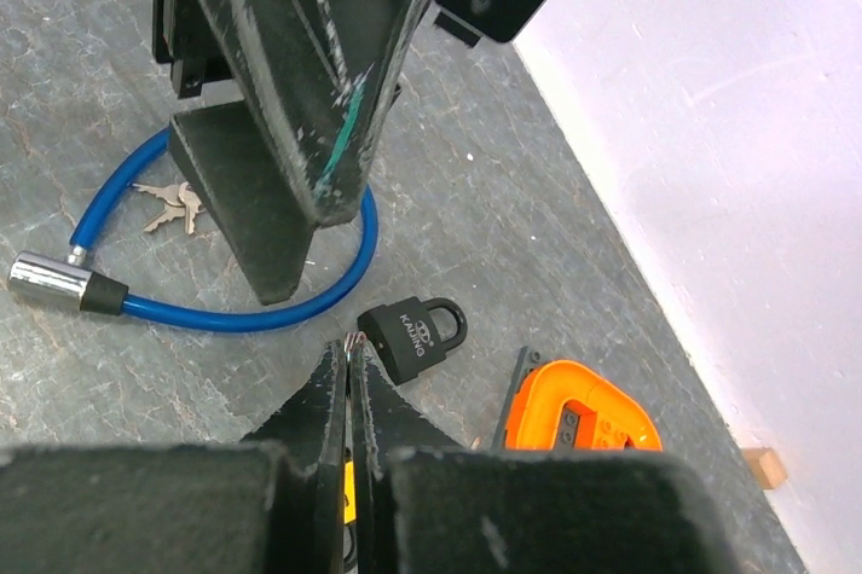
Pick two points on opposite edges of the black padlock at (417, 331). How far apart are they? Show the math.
True size ≈ 5.3 cm
Endpoints: (398, 301), (437, 363)
Size in pixels = sqrt((437 - 398)^2 + (363 - 301)^2) = 73 px
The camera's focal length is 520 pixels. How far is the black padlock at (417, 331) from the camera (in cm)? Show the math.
Distance = focal length * true size / size in pixels = 520 * 5.3 / 73 = 37.8 cm
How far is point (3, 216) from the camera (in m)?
0.315
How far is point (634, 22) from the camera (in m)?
0.521
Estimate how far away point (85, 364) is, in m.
0.305
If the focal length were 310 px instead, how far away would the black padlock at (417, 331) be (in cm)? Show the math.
Distance = focal length * true size / size in pixels = 310 * 5.3 / 73 = 22.5 cm
